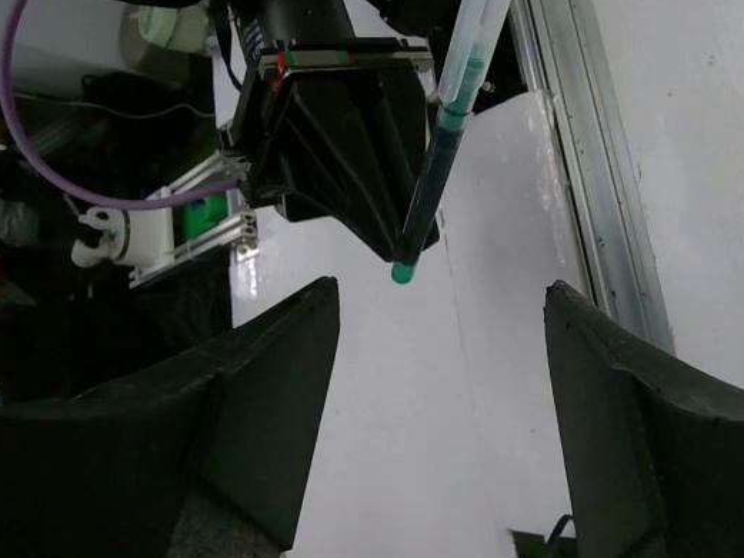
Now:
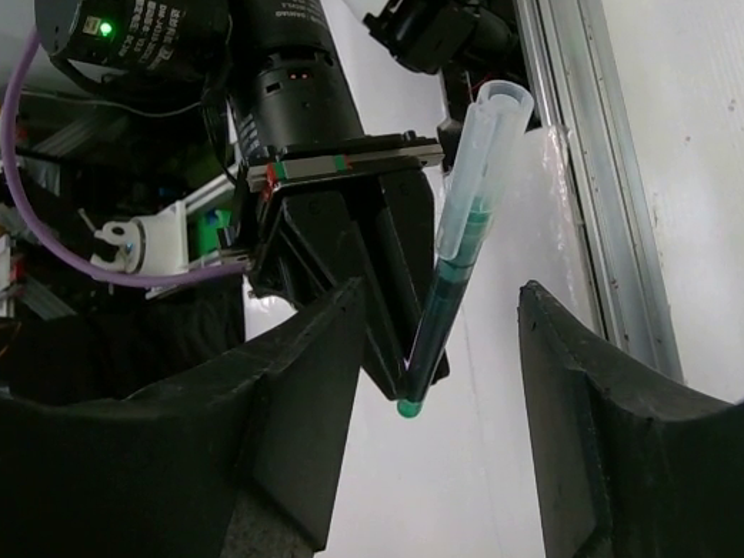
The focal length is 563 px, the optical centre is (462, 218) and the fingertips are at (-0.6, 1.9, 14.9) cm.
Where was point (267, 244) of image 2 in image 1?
[272, 136]
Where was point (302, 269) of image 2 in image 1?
[305, 154]
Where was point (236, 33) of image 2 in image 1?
out of view
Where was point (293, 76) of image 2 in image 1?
out of view
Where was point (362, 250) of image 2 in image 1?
[362, 131]
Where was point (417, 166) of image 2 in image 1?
[411, 67]
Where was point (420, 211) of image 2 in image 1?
[414, 104]
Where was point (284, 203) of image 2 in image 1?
[294, 86]
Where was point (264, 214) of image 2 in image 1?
[271, 105]
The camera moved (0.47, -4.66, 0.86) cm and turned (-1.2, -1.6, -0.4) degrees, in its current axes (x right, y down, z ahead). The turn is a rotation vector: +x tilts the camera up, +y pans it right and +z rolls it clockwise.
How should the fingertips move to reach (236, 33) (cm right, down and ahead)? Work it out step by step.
Same point in image 1: out of view, so can't triangulate
Depth by eye ≈ 25.3 cm
Right of the camera ≈ -10.3 cm
Down from the camera ≈ -8.4 cm
From the fingertips = (right, down, depth) - fingertips = (-10.3, -8.4, 25.3) - (-0.6, 1.9, 14.9) = (-9.7, -10.3, 10.4) cm
Is that point where the fingertips would close? no
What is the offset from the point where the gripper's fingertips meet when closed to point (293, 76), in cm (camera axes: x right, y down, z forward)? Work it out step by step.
Same point in image 1: out of view, so can't triangulate
Depth by eye ≈ 24.8 cm
Right of the camera = (x - centre x) × depth / focal length = (293 - 462) × 24.8 / 563 = -7.4 cm
Down from the camera = (y - centre y) × depth / focal length = (76 - 218) × 24.8 / 563 = -6.3 cm
From the fingertips = (right, down, depth) - fingertips = (-7.4, -6.3, 24.8) - (-0.6, 1.9, 14.9) = (-6.8, -8.2, 9.9) cm
Is that point where the fingertips would close? no
